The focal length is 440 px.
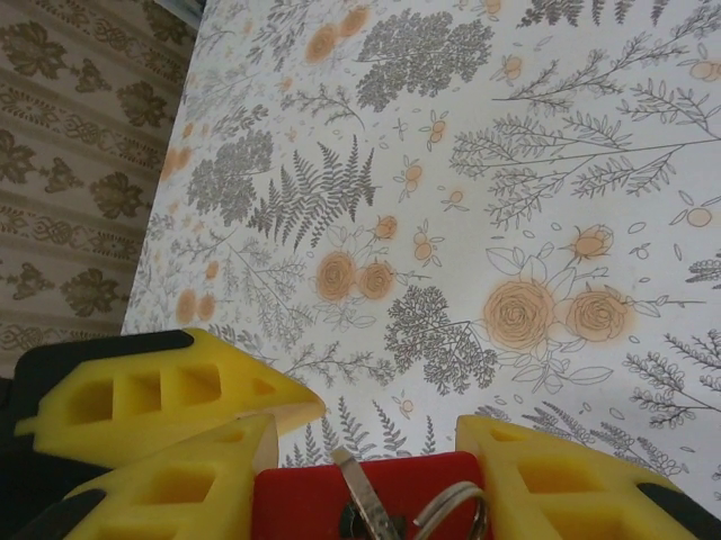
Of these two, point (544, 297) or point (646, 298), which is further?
point (544, 297)

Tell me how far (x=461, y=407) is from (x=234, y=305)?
0.811 feet

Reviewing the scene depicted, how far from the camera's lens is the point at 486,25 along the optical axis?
30.9 cm

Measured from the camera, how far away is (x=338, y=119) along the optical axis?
0.385 meters

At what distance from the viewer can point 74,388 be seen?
0.102m

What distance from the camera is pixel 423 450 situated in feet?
0.881

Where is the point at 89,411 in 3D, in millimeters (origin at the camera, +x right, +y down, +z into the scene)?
(-64, 33, 102)

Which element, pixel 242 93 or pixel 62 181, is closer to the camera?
pixel 242 93

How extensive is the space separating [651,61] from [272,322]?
1.047ft

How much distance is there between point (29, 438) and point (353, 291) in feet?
0.807

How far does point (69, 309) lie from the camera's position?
58.8 centimetres

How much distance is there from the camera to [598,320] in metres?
0.224

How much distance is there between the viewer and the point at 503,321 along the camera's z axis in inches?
10.05

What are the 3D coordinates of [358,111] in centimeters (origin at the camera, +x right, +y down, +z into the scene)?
(-0.4, -13.3, 37.1)

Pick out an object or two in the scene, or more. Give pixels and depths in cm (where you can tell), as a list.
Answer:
- ring (451, 521)
- red padlock (305, 507): 7.1 cm

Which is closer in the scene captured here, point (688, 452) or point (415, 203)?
point (688, 452)

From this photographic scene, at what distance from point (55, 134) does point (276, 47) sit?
32.4 cm

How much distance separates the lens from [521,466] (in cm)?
7.0
